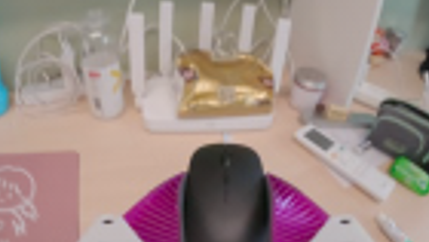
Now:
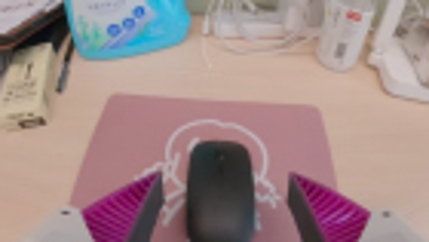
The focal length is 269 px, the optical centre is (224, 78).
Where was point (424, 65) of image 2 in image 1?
[178, 100]
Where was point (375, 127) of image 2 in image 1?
[125, 161]
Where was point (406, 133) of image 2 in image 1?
[158, 163]
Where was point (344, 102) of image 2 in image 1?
[103, 144]
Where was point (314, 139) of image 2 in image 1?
[68, 175]
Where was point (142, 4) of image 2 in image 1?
out of view
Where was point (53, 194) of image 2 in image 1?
out of view
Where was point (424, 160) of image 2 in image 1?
hidden
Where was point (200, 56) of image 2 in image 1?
[12, 122]
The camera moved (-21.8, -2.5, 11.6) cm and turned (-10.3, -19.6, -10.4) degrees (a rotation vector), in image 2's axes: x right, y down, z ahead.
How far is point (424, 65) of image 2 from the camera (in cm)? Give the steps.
In image 1: (178, 100)
Lens distortion: too large to triangulate
Estimated depth ≈ 30.7 cm
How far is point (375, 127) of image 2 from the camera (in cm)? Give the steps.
In image 1: (125, 161)
Lens distortion: too large to triangulate
Estimated depth ≈ 29.8 cm
